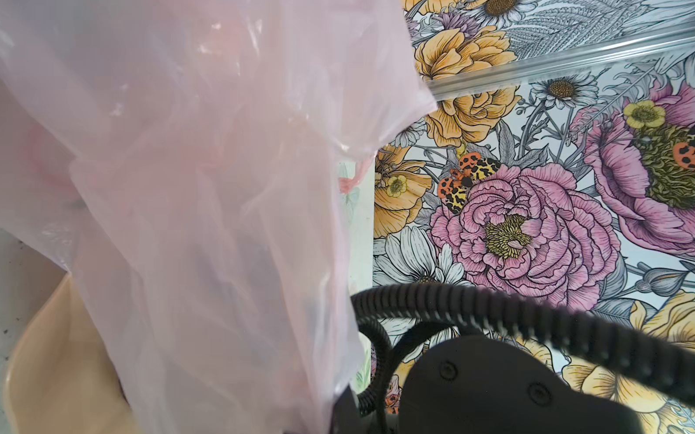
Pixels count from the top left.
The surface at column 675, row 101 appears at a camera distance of 63.3 centimetres.
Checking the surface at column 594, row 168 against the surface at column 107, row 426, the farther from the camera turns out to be the surface at column 594, row 168.
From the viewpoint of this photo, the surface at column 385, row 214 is 84.8 centimetres away.
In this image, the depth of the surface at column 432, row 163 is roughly 81.2 centimetres.
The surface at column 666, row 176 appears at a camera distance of 62.6 centimetres.
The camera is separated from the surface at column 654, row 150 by 63.8 centimetres.
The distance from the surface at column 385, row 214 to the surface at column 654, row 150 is 56.1 centimetres.
